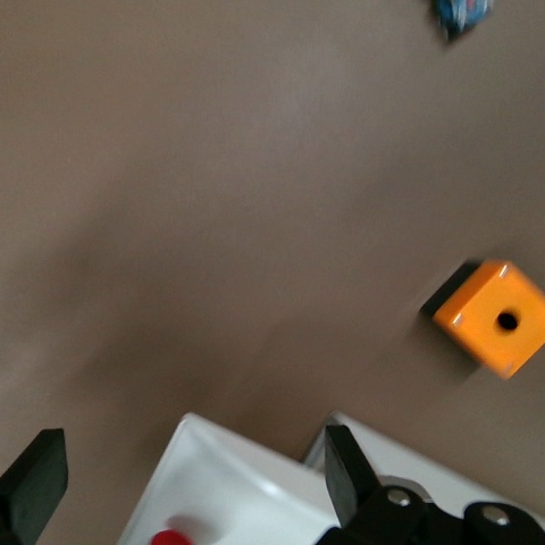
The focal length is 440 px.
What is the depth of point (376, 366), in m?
0.461
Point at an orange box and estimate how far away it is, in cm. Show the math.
Pixel: (488, 307)
Edges: (463, 346), (527, 279)
Size in pixels = √((527 - 463)² + (346 - 279)²) = 93 px
Real size ≈ 8.1 cm
Depth = focal length · real size / size in pixels = 440 · 8.1 / 93 = 38.3 cm
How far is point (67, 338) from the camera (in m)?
0.460
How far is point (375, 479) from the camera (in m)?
0.115
